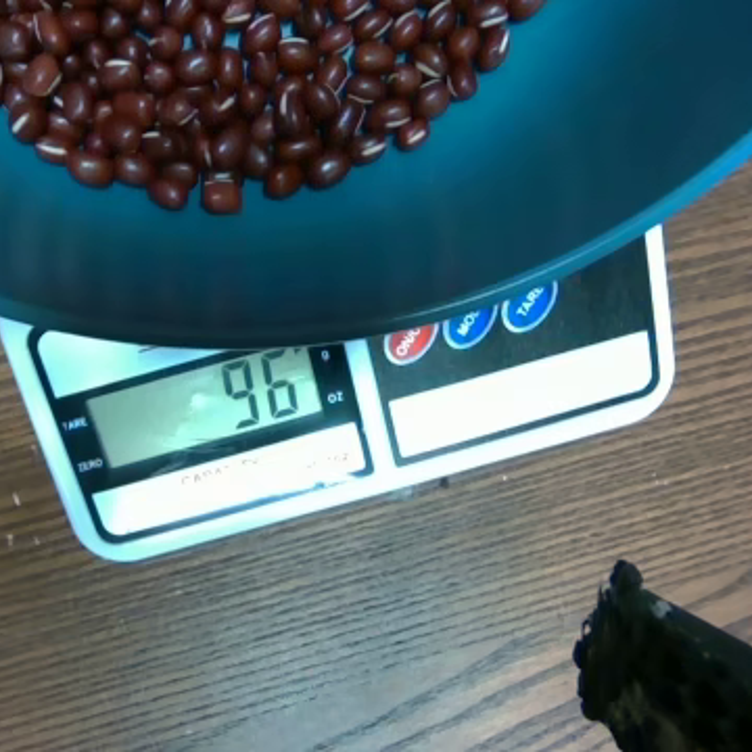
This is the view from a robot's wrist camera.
- Would the left arm have the shorter reach to the blue bowl near (640, 92), if arms stood at the photo's left and right edges?
- no
- Suppose two copies of the blue bowl near (640, 92) slid sideways at the same speed in opposite directions. Which way, left or right, is the one that exits the photo last going?
- left
- To slide the scale near (207, 441) away from the centre of the photo, which side of it should I push, left or right?
- right
